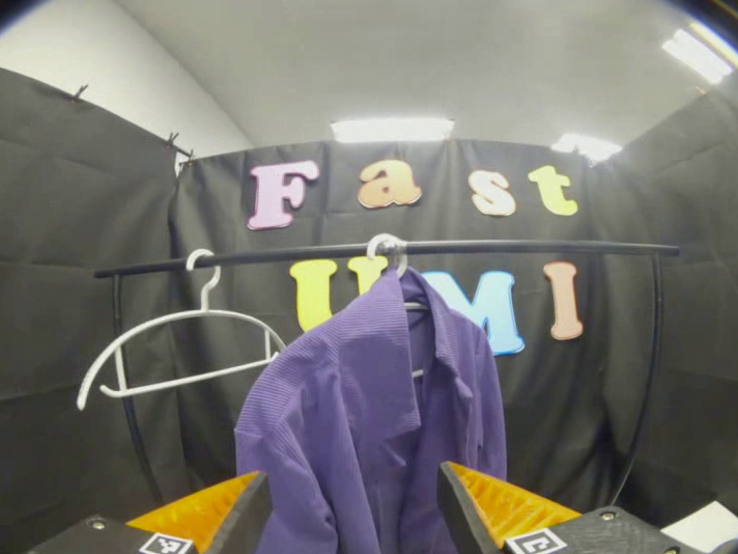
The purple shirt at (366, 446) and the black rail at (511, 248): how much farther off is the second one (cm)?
7.1 cm
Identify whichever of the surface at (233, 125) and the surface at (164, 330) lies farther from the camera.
the surface at (233, 125)
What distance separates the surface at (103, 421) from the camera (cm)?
64.9 cm
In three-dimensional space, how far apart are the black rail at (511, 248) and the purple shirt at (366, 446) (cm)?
35.3 cm
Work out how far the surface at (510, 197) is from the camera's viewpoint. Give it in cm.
123.4 cm
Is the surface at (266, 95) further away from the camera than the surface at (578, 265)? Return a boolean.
true
